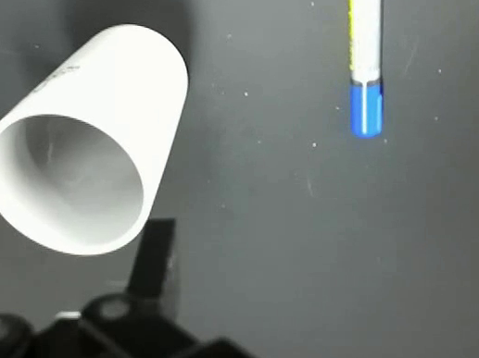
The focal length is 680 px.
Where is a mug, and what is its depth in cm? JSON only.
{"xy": [142, 91], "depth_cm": 35.2}
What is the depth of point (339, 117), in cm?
43.3
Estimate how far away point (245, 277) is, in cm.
51.9
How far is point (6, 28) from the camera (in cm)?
43.3
